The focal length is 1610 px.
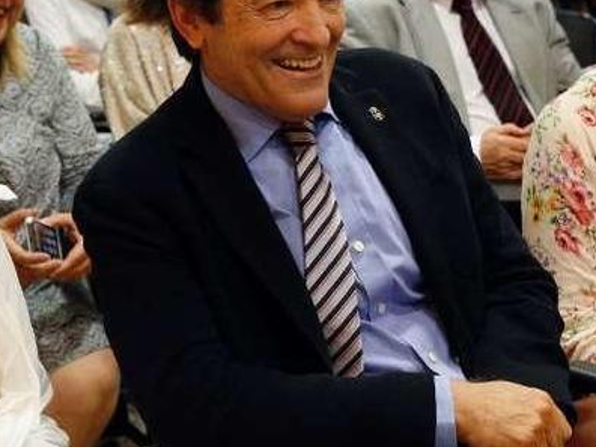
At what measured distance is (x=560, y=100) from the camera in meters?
2.52

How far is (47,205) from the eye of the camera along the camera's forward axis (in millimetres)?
3129

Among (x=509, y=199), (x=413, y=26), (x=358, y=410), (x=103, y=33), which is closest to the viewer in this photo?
(x=358, y=410)

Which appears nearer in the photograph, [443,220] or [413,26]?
[443,220]

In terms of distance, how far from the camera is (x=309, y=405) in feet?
6.28

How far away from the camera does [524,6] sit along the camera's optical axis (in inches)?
163

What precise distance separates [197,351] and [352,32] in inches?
79.7

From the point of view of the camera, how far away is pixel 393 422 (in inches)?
75.2

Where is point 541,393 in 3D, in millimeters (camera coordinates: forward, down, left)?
(1981, 209, -299)

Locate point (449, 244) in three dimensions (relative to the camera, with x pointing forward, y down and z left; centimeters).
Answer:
(217, 3, -20)

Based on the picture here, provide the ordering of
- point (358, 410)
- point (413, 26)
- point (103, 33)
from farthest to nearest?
point (103, 33) > point (413, 26) > point (358, 410)

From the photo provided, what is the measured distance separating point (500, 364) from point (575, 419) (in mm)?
118

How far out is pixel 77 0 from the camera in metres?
4.79

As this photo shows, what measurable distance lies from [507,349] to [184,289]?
453 millimetres

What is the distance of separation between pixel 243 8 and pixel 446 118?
379mm

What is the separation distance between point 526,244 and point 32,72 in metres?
1.25

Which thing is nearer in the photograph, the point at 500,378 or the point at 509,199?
the point at 500,378

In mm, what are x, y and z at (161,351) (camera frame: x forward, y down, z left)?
(1964, 156, 166)

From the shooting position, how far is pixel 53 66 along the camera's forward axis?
325 cm

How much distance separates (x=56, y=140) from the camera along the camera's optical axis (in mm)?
3165

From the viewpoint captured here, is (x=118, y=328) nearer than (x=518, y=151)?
Yes

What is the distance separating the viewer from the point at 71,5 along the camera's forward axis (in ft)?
15.7

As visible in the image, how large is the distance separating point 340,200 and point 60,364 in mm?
1023
